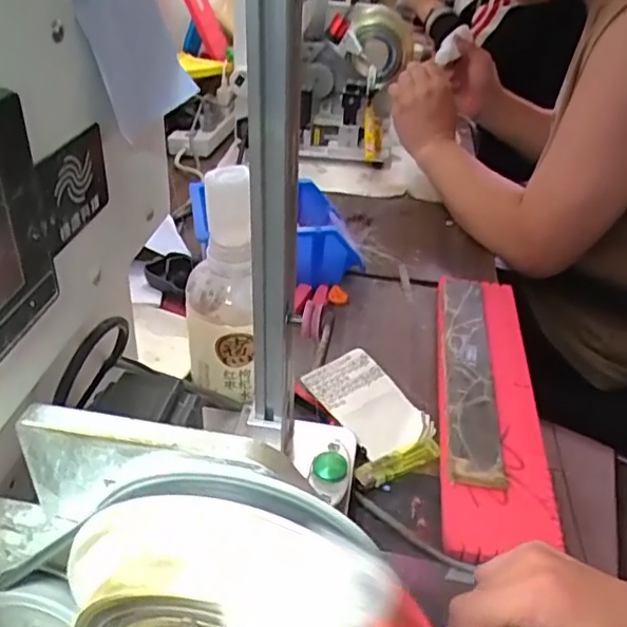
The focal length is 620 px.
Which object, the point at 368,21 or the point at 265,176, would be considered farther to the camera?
the point at 368,21

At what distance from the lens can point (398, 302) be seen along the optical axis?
645 millimetres

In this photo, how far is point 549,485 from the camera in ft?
1.52

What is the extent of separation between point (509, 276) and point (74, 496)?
24.59 inches

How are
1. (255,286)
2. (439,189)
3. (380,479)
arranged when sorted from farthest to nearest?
(439,189) → (380,479) → (255,286)

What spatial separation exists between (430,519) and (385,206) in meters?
0.48

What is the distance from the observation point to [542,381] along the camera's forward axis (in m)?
0.89

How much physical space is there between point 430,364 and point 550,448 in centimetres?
87.8

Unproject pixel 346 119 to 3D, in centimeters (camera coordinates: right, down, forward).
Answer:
(4.6, -26.6, 85.4)

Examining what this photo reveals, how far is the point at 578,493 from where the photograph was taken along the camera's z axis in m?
1.36

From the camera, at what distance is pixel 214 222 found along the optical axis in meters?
0.42

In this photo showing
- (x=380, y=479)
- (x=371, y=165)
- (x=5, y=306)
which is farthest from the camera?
(x=371, y=165)

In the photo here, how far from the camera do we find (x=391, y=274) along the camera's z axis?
0.69 metres

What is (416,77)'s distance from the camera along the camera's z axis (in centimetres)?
76.2

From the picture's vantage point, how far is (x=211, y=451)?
0.22 m

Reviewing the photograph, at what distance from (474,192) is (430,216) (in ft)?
0.21

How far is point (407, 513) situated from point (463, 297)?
0.27 meters

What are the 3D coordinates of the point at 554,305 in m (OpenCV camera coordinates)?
(0.306, -0.010, 0.787)

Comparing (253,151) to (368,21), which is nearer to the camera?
(253,151)

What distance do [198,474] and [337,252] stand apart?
1.434ft

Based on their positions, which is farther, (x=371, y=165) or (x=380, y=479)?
(x=371, y=165)

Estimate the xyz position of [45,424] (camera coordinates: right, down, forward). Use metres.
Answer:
(-0.097, 0.040, 0.224)

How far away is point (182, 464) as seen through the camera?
0.711 ft
